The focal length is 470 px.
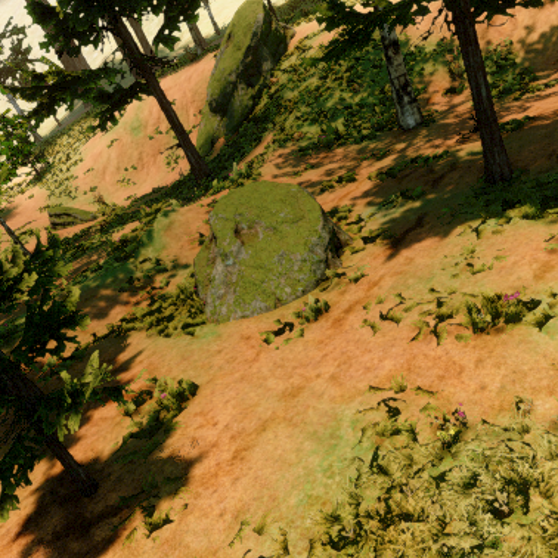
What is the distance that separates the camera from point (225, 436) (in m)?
4.90

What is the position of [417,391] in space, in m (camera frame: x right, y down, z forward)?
(1.28, 1.05, 4.24)

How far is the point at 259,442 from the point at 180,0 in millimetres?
16585

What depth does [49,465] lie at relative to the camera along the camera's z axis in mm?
5806

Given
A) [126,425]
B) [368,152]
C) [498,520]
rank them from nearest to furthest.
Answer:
1. [498,520]
2. [126,425]
3. [368,152]

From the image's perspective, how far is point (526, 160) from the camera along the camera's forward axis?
25.9ft

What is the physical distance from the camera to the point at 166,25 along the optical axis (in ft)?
55.7

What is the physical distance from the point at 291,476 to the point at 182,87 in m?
23.6

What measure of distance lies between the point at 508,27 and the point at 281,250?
12301 millimetres

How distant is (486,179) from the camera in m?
7.76

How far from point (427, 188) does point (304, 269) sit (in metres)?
3.21

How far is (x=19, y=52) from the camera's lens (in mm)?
36225

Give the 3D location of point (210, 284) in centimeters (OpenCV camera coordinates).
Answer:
(-112, 10, 790)

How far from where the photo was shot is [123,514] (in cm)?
449

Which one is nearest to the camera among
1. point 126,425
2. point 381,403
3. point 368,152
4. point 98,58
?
point 381,403

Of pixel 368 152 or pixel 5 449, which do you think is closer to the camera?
pixel 5 449

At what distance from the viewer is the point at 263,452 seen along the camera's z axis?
4426 mm

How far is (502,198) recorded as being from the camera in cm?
714

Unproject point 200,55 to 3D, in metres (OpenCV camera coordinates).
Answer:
(-4.27, -12.23, 26.82)

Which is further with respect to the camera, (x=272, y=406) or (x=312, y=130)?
(x=312, y=130)

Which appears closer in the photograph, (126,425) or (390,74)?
(126,425)

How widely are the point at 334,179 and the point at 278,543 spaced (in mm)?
9171

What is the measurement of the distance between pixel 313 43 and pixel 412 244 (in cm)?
1497
